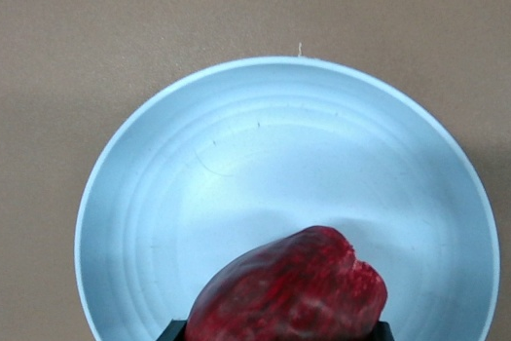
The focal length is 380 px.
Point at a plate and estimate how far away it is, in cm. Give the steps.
Pixel: (256, 149)
Edge pixels: (82, 201), (496, 229)
Apparent size = √((496 - 82)² + (229 - 201)²) = 415 px
Real size ≈ 18.7 cm
Distance = focal length · real size / apparent size = 380 · 18.7 / 415 = 17.1 cm
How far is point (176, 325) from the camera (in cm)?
14.6
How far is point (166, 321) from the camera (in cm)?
20.3
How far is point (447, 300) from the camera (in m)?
0.188
